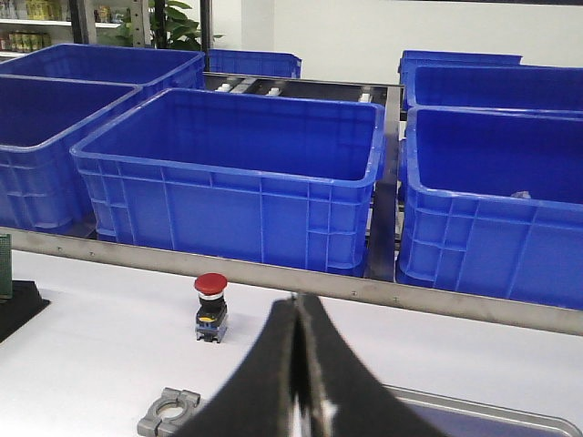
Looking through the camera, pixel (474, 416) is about 44.2 cm away.
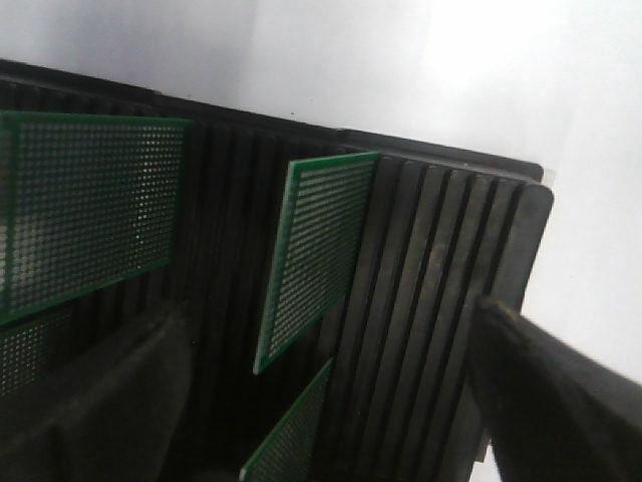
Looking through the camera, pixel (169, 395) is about 10.2 cm away.
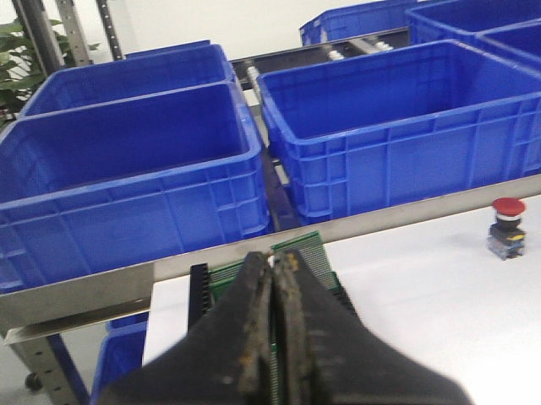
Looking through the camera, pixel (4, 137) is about 72.4 cm away.
